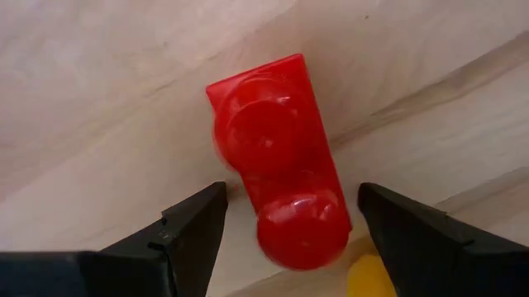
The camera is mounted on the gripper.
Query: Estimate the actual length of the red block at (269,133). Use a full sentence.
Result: Taking its longest dimension, the red block at (269,133) measures about 5.7 centimetres.
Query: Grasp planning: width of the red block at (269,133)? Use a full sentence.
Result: The physical width of the red block at (269,133) comes out to 2.6 centimetres.
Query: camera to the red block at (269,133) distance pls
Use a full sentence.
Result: Relative to the camera, the red block at (269,133) sits at a depth of 6.4 centimetres.
